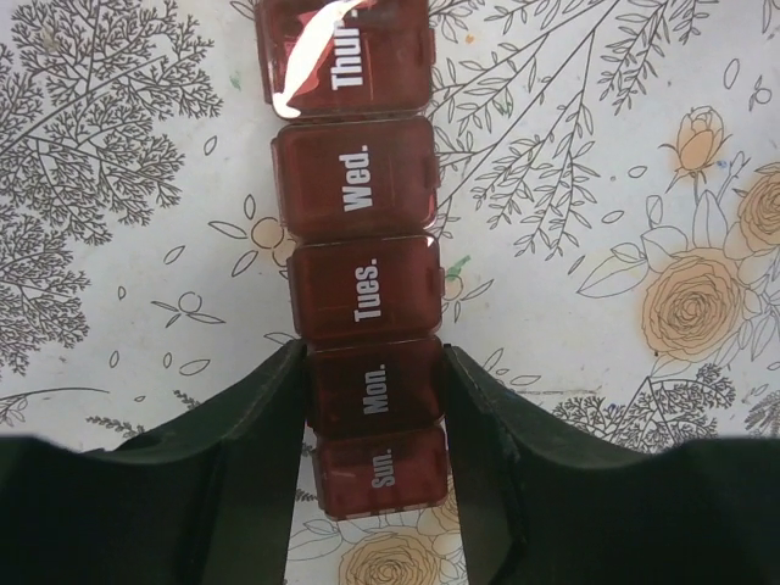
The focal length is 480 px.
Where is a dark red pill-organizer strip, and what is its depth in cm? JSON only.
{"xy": [343, 61], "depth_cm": 11.1}
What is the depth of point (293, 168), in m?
0.116
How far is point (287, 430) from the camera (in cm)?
11.3
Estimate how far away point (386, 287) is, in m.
0.126
